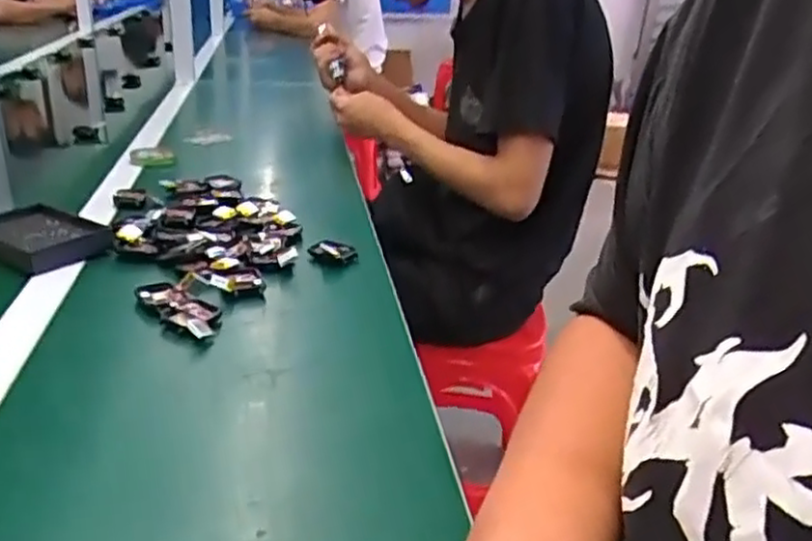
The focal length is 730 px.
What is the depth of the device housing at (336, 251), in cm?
74.5
